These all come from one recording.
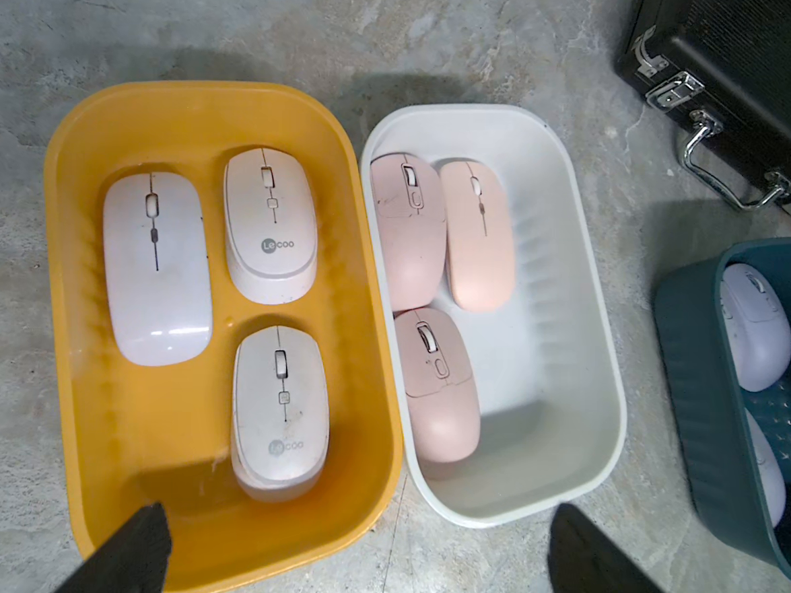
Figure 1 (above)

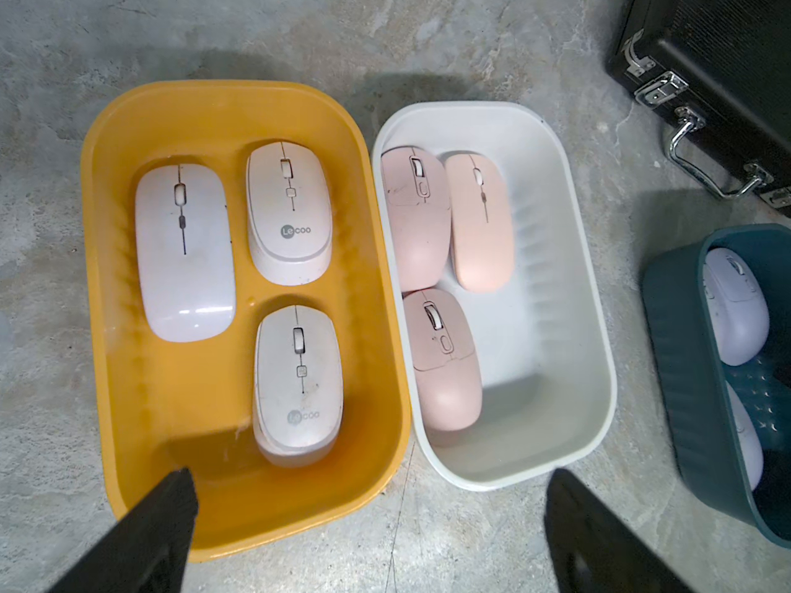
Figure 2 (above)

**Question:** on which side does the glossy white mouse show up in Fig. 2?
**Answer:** Left

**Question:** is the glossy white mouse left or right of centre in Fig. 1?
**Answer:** Left

